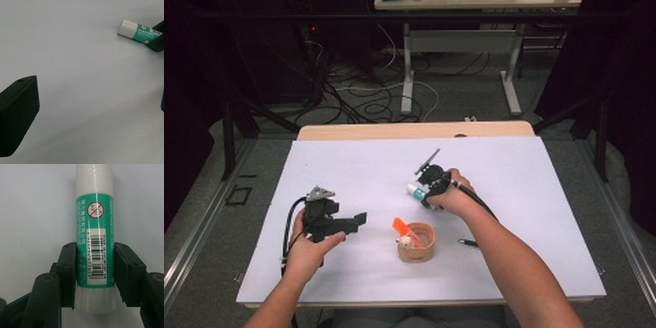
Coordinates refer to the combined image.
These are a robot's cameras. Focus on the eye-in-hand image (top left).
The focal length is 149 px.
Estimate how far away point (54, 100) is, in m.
0.168
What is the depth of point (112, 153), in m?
0.153
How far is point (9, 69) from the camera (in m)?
0.175
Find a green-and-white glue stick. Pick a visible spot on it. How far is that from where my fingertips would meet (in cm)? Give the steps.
Where the fingertips would meet: at (103, 92), depth ≈ 11.4 cm
Green-and-white glue stick: at (137, 30), depth ≈ 23.6 cm
Forward = object depth - fingertip depth = 23.6 - 11.4 = 12.2 cm
Right of the fingertips ≈ 6.5 cm
Down from the fingertips ≈ -9.0 cm
Total distance = √(forward² + right² + down²) = √(12.2² + 6.5² + (-9.0)²) = 16.5 cm
